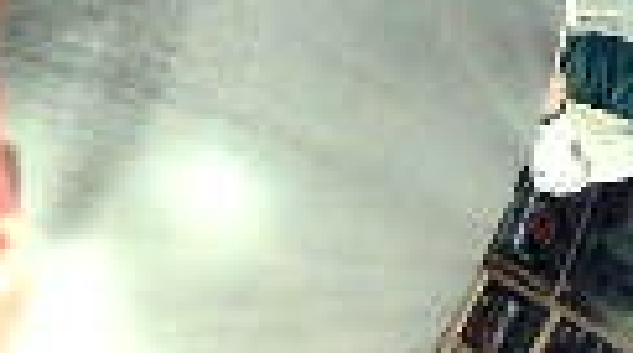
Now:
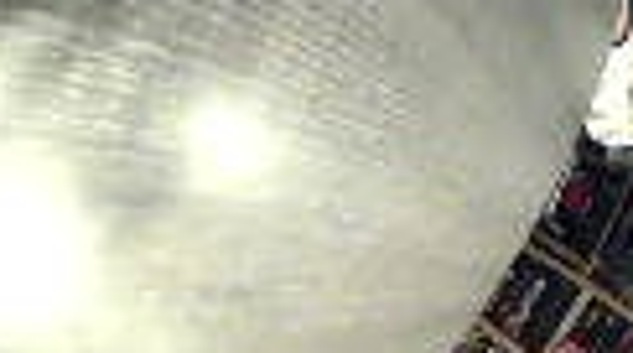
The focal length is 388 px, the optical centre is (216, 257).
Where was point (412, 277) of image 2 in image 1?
out of view
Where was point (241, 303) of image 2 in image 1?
out of view
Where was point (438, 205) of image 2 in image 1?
[365, 333]
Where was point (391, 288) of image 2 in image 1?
out of view
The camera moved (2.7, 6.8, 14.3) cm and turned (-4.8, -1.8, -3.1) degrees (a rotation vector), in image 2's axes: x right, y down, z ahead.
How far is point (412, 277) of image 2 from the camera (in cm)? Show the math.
Same point in image 1: out of view, so can't triangulate
Depth by eye ≈ 18.7 cm
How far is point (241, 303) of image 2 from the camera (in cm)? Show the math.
Same point in image 1: out of view, so can't triangulate
Depth by eye ≈ 12.9 cm
